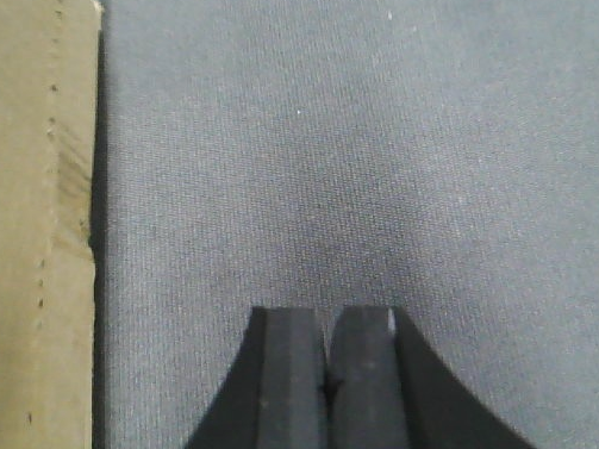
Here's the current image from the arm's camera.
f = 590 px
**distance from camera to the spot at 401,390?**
0.088 m.

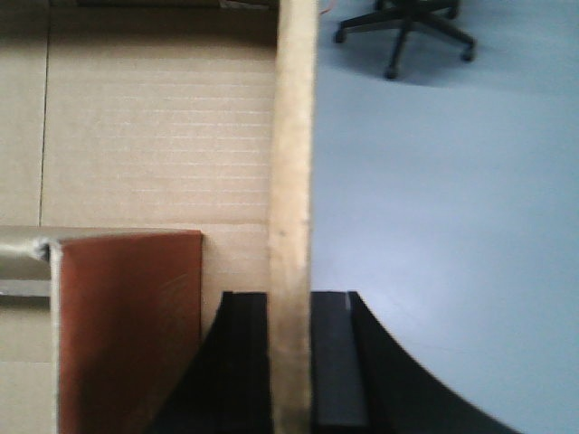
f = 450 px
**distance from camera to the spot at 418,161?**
1.286 m.

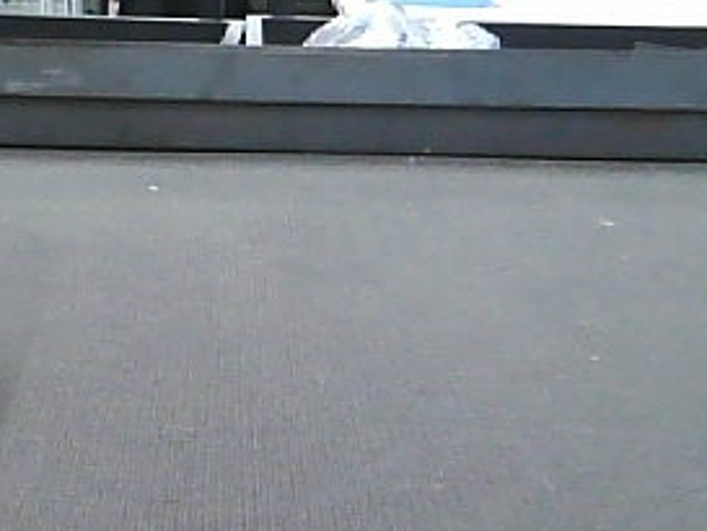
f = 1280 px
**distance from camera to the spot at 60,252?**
0.762 m.

